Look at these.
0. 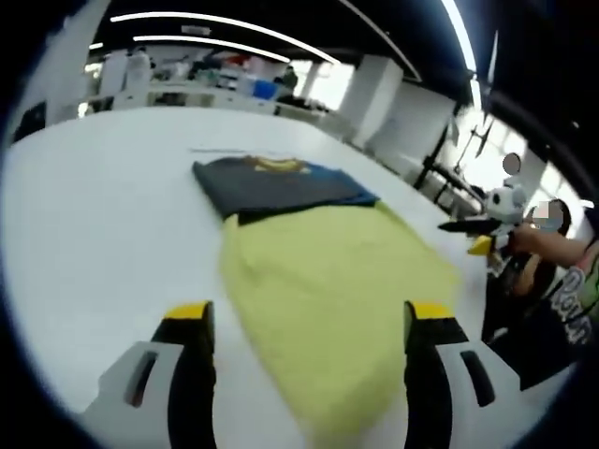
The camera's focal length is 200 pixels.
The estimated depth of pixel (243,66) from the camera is 462.1 cm.
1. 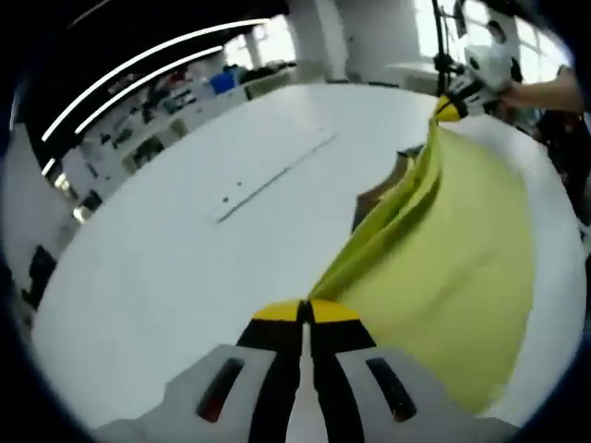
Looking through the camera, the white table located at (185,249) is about 20.4 cm away.
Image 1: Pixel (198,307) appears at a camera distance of 15.0 cm.
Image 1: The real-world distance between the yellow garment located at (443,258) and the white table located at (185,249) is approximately 27.2 cm.
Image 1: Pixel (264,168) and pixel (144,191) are 34.4 cm apart.
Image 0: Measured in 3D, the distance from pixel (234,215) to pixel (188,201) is 7.1 cm.
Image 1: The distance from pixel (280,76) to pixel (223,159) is 240.5 cm.
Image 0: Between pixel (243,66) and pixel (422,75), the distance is 508.8 cm.
